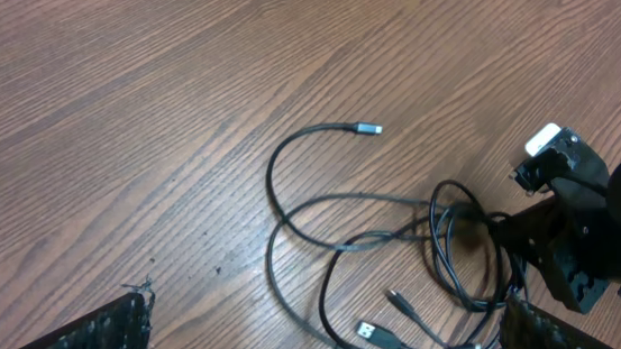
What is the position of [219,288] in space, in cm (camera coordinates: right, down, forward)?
(-7.8, 9.8, 31.4)

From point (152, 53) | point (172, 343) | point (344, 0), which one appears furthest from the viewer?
point (344, 0)

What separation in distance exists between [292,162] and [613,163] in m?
0.421

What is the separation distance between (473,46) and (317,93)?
0.748 ft

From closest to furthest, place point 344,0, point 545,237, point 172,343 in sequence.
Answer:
1. point 545,237
2. point 172,343
3. point 344,0

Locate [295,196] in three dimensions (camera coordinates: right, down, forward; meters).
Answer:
(-0.014, 0.022, 0.354)

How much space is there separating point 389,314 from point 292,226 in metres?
0.123

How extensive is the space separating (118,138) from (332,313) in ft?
0.820

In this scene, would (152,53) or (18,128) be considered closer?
(18,128)

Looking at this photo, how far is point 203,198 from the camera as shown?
0.336m

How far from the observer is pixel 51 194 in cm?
31.3

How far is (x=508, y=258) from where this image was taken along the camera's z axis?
0.378 metres

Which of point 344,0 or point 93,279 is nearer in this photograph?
point 93,279

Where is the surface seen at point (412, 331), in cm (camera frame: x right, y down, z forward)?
(9.6, 14.8, 33.4)

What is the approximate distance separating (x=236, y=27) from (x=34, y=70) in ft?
0.624

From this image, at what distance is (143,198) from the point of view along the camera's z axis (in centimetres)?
32.6

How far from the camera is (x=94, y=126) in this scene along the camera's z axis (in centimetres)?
33.8

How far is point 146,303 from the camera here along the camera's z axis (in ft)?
0.984

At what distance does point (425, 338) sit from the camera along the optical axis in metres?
0.335

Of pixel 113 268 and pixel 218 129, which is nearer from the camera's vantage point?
pixel 113 268

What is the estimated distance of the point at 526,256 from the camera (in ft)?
1.054

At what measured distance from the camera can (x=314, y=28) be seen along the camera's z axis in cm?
42.1

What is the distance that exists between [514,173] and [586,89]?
32.8 centimetres
